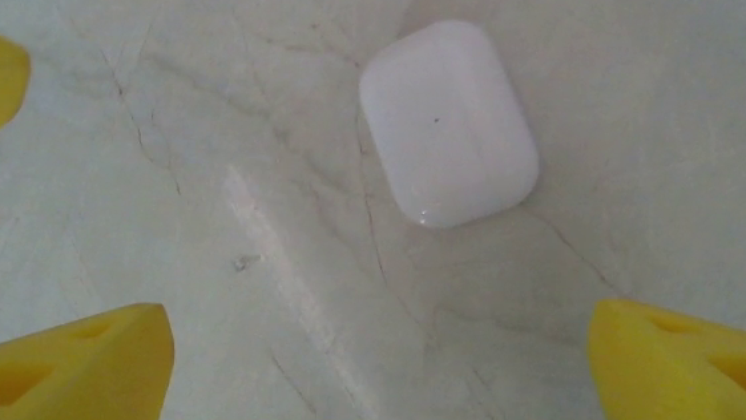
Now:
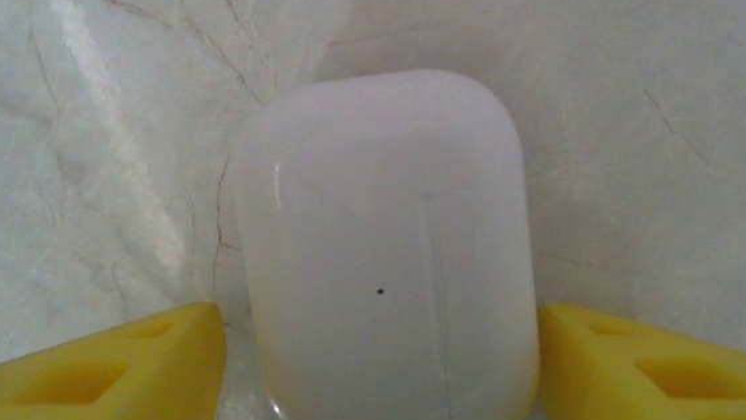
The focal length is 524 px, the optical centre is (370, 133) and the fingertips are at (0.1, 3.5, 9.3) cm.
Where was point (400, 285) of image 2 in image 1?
[446, 115]
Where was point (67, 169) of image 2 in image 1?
[279, 135]
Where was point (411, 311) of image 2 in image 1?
[453, 125]
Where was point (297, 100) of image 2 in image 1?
[379, 53]
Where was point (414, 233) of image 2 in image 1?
[444, 88]
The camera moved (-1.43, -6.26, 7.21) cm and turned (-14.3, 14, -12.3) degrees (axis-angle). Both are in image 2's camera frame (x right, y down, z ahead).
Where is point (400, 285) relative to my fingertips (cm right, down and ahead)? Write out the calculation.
Same point in image 1: (446, 115)
Lens distortion: small
With the camera's turn undone = (446, 115) rotated by (14.3, -14, 12.3) degrees = (335, -16)
Disparity in y = -16 − 285 = -301 px
Pixels from centre = -16 − 133 = -149 px
Depth = (focal length × move down − pixels from centre × move ahead) / disparity = (524 × (-6.26) − (-149) × 7.21) / (-301) = (-3280.24 − (-1074.29)) / (-301) = -2205.95 / (-301) = 7.3 cm
Right of the camera = (x − centre x) × depth / focal length = (400 − 370) × 7.3 / 524 = 0.4 cm
Down from the camera = (y − centre y) × depth / focal length = (285 − 133) × 7.3 / 524 = 2.1 cm
From the fingertips = (right, down, depth) − fingertips = (0.4, 2.1, 7.3) − (0.1, 3.5, 9.3) = (0.3, -1.4, -2.0) cm
Would closing now pinch that exact spot? no
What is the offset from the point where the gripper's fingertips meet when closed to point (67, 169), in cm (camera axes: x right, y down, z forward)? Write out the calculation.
Same point in image 1: (279, 135)
Lens distortion: small
With the camera's turn undone = (279, 135) rotated by (14.3, -14, 12.3) degrees = (149, -40)
Disparity in y = -40 − 169 = -209 px
Pixels from centre = -40 − 133 = -173 px
Depth = (focal length × move down − pixels from centre × move ahead) / disparity = (524 × (-6.26) − (-173) × 7.21) / (-209) = (-3280.24 − (-1247.33)) / (-209) = -2032.91 / (-209) = 9.7 cm
Right of the camera = (x − centre x) × depth / focal length = (67 − 370) × 9.7 / 524 = -5.6 cm
Down from the camera = (y − centre y) × depth / focal length = (169 − 133) × 9.7 / 524 = 0.7 cm
From the fingertips = (right, down, depth) − fingertips = (-5.6, 0.7, 9.7) − (0.1, 3.5, 9.3) = (-5.7, -2.8, 0.4) cm
Would closing now pinch that exact spot? no
